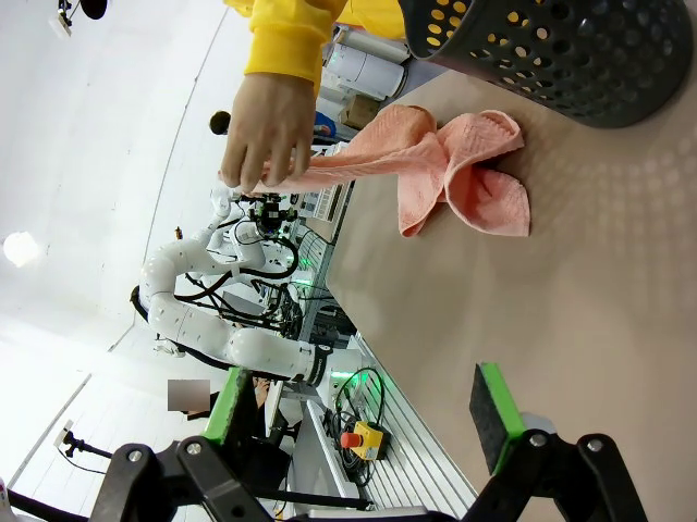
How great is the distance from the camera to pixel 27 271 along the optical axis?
390.1 centimetres

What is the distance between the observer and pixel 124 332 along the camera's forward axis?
451.9 centimetres

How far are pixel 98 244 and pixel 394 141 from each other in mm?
4682

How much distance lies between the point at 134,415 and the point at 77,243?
2340 mm

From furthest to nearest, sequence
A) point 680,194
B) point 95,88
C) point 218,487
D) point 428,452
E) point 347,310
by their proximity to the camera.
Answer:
point 95,88 → point 347,310 → point 428,452 → point 680,194 → point 218,487

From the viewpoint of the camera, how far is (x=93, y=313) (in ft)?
14.47

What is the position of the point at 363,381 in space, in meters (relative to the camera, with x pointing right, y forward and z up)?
(0.038, 1.104, -0.324)

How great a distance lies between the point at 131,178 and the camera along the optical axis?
4.08m

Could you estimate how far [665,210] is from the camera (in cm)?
24.5

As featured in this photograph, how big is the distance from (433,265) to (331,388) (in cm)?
63.8

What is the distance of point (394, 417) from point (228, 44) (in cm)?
458.0

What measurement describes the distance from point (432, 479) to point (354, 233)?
68.2 cm

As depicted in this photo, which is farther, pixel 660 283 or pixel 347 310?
pixel 347 310

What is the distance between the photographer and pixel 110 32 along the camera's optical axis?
3.52 meters

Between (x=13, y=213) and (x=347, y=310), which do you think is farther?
(x=13, y=213)

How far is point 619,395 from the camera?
0.25m

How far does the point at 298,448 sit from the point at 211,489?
1.46m

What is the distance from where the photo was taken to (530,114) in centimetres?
45.3

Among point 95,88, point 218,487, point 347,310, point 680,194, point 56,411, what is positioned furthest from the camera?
point 95,88

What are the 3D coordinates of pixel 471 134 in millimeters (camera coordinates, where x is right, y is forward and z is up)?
(156, 472, 174)

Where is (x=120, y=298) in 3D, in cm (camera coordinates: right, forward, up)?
(-287.6, 434.8, -37.1)

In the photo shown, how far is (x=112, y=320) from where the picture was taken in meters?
4.54

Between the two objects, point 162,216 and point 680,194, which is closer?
point 680,194
